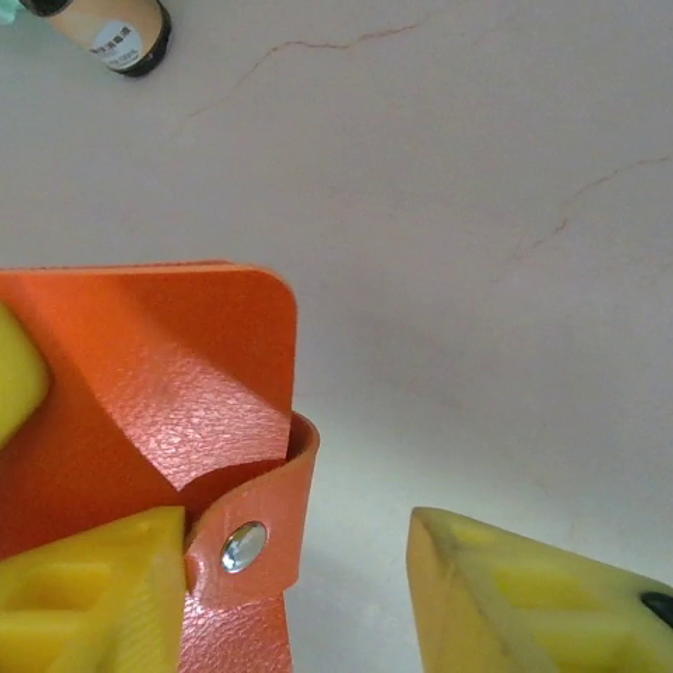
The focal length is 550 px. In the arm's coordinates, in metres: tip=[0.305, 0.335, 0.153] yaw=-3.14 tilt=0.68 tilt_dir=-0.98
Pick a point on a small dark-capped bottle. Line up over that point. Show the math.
Small dark-capped bottle: pixel (122, 35)
Going straight down, the gripper lands at: (302, 533)
Offset right in the picture ≈ -0.146 m
Offset up in the picture ≈ 0.194 m
Picture right, in the arm's axes = (cos(yaw), sin(yaw)) = (cos(-3.14), sin(-3.14)) = (-1.000, -0.002)
Picture up, in the arm's axes = (-sin(yaw), cos(yaw)) = (0.002, -1.000)
Move = offset right * picture right + offset up * picture up = -0.146 * (-1.000, -0.002) + 0.194 * (0.002, -1.000) = (0.146, -0.194) m
New position = tip + move = (0.305, 0.335) + (0.146, -0.194) = (0.451, 0.141) m
Distance to move = sqrt(0.146^2 + (-0.194)^2) = 0.243 m
Lined up already (within 0.02 m)? 0.243 >= 0.02, so no
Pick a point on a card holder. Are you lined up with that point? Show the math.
Card holder: pixel (171, 379)
Going straight down, the gripper lands at: (302, 533)
Offset right in the picture ≈ -0.009 m
Offset up in the picture ≈ 0.026 m
Picture right, in the arm's axes = (cos(yaw), sin(yaw)) = (cos(-3.14), sin(-3.14)) = (-1.000, -0.002)
Picture up, in the arm's axes = (-sin(yaw), cos(yaw)) = (0.002, -1.000)
Move = offset right * picture right + offset up * picture up = -0.009 * (-1.000, -0.002) + 0.026 * (0.002, -1.000) = (0.009, -0.026) m
New position = tip + move = (0.305, 0.335) + (0.009, -0.026) = (0.314, 0.309) m
Distance to move = sqrt(0.009^2 + (-0.026)^2) = 0.028 m
Lined up (within 0.02 m)? 0.028 >= 0.02, so no
